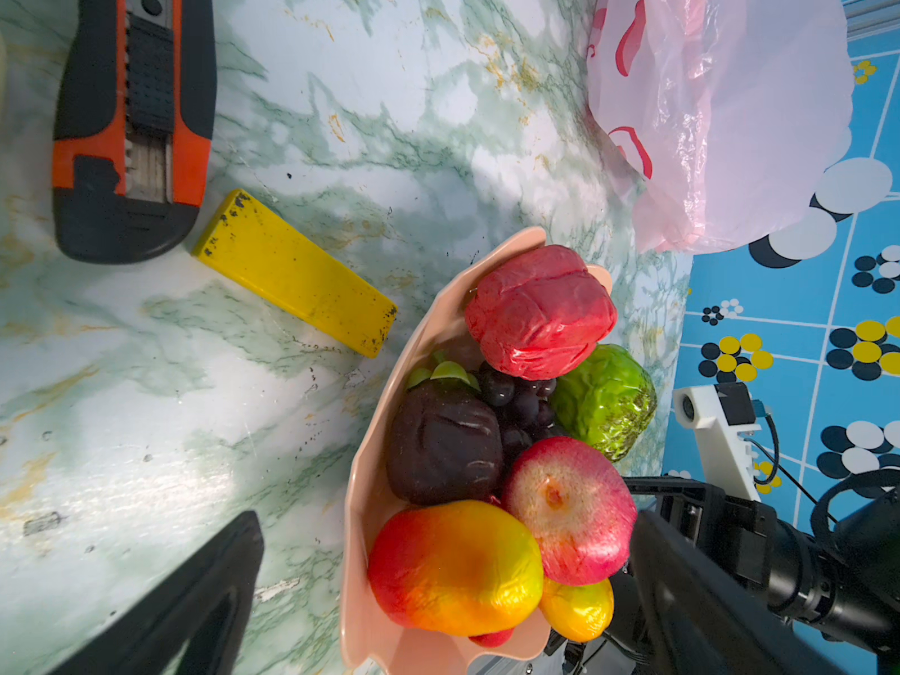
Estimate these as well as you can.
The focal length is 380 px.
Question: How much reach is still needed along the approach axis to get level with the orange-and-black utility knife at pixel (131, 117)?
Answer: 7.2 centimetres.

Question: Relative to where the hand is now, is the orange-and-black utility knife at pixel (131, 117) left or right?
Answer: Left.

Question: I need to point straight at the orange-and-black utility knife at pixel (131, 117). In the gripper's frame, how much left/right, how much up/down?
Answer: 9.7 centimetres left; 8.6 centimetres up.

